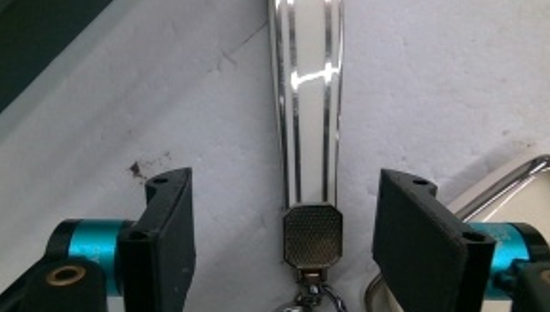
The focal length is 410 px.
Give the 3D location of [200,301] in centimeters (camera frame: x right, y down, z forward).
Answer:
(-2.2, 4.3, 11.8)

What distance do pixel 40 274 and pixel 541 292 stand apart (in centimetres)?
7.6

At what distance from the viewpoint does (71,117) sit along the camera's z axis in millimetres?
116

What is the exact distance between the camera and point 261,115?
0.121m

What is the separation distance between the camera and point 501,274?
7.4cm

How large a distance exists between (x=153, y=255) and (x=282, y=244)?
0.193 ft

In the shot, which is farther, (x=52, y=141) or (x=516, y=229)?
(x=52, y=141)

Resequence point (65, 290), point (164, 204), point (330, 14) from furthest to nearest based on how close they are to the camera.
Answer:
1. point (330, 14)
2. point (164, 204)
3. point (65, 290)

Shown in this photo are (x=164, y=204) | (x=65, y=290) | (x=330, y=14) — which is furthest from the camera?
(x=330, y=14)

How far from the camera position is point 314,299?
11.4cm

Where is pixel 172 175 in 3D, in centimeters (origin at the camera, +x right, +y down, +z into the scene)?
(-2.4, 0.5, 9.5)

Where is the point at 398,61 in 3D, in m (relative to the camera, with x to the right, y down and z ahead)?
(0.036, -0.027, 0.125)

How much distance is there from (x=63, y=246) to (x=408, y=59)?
104mm

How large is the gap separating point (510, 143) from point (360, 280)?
6.0 cm

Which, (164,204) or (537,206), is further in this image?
(537,206)

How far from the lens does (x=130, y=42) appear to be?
0.118 m

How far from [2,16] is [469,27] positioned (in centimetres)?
12.2

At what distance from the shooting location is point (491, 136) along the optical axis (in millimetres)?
127

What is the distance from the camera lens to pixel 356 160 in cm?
12.3

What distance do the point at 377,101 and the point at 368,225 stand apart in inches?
1.43

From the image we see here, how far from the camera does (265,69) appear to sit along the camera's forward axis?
12.1 cm

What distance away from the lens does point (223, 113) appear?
120 millimetres

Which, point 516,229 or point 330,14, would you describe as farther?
point 330,14
